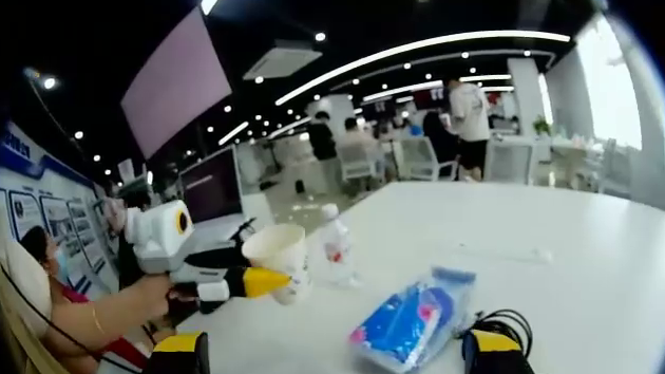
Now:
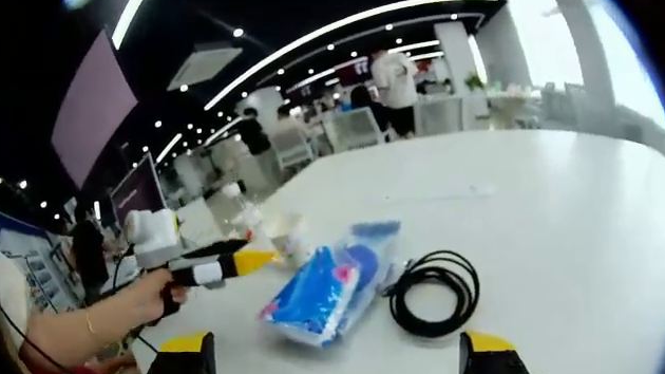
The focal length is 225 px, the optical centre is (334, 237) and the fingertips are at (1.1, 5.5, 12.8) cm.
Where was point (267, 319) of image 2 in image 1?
[365, 345]
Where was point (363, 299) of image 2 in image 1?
[440, 339]
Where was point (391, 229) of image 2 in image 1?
[467, 279]
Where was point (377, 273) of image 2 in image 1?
[453, 317]
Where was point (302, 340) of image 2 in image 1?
[387, 367]
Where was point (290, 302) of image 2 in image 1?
[386, 335]
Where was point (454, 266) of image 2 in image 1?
[515, 324]
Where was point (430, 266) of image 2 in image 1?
[495, 320]
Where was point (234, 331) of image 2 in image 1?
[319, 347]
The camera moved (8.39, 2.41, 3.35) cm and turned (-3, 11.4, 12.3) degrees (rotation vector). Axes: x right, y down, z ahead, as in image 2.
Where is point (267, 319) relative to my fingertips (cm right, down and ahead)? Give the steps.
Same point in image 1: (365, 345)
Lens distortion: too large to triangulate
Estimated depth ≈ 24.4 cm
Right of the camera ≈ -7.9 cm
Down from the camera ≈ 9.7 cm
From the fingertips = (right, down, depth) − fingertips = (-7.9, 9.7, 24.4) − (1.1, 5.5, 12.8) = (-9.0, 4.2, 11.6) cm
Is that point where the fingertips would close? no
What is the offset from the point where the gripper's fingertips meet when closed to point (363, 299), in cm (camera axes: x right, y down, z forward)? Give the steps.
Same point in image 1: (440, 339)
Lens distortion: too large to triangulate
Estimated depth ≈ 27.1 cm
Right of the camera ≈ 3.6 cm
Down from the camera ≈ 7.7 cm
From the fingertips = (right, down, depth) − fingertips = (3.6, 7.7, 27.1) − (1.1, 5.5, 12.8) = (2.5, 2.2, 14.3) cm
Is that point where the fingertips would close? no
